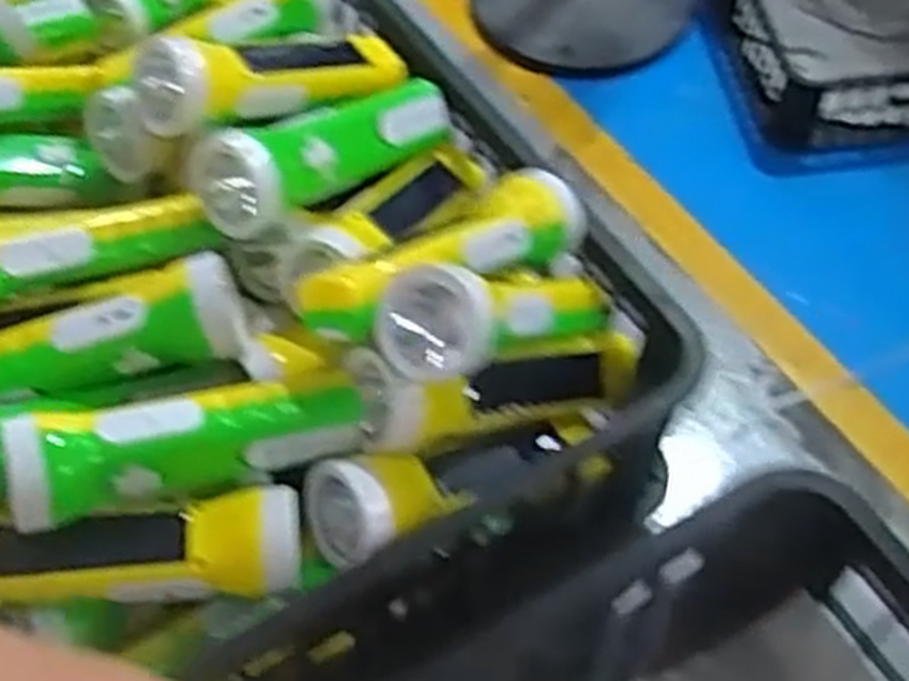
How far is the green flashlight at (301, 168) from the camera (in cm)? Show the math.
Endpoints: (201, 205), (440, 88)
True span ≈ 15.3 cm
Apparent span = √((440 - 201)² + (205 - 88)²) = 266 px
Focal length ≈ 1140 px
Depth = focal length · true span / apparent span = 1140 · 15.3 / 266 = 65.6 cm
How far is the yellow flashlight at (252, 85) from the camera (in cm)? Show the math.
Endpoints: (135, 94), (387, 44)
True span ≈ 15.1 cm
Apparent span = √((387 - 135)² + (94 - 44)²) = 257 px
Depth = focal length · true span / apparent span = 1140 · 15.1 / 257 = 67.0 cm
